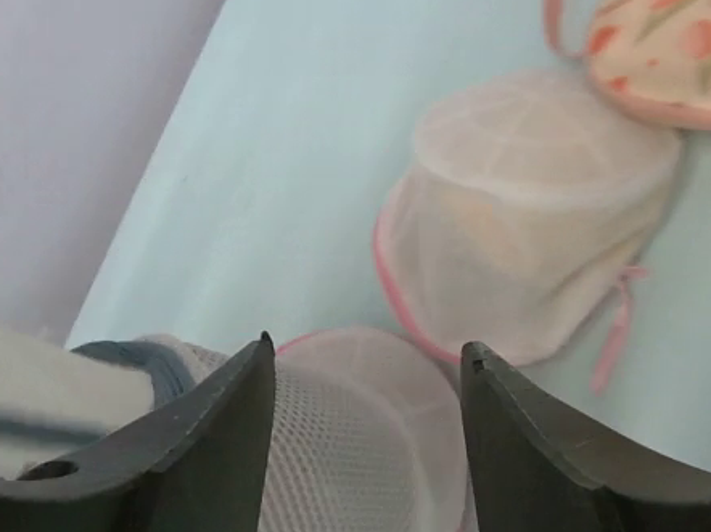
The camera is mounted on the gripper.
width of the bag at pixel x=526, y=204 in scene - 14cm
